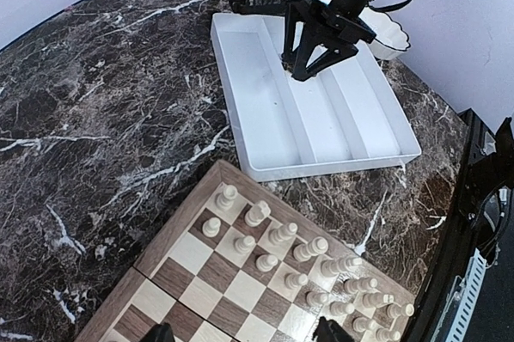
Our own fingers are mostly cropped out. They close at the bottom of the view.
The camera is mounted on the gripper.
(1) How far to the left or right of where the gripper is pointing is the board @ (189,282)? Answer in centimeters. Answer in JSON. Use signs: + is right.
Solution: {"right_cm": -4.8}
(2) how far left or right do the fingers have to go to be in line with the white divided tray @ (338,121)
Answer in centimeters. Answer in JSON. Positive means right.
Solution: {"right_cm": 13.7}
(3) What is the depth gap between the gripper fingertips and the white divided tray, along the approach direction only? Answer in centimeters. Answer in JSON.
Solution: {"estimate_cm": 33.5}
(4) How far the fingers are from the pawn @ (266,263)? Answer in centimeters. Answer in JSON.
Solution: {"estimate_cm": 16.8}
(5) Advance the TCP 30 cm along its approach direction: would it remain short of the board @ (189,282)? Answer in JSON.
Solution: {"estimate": false}
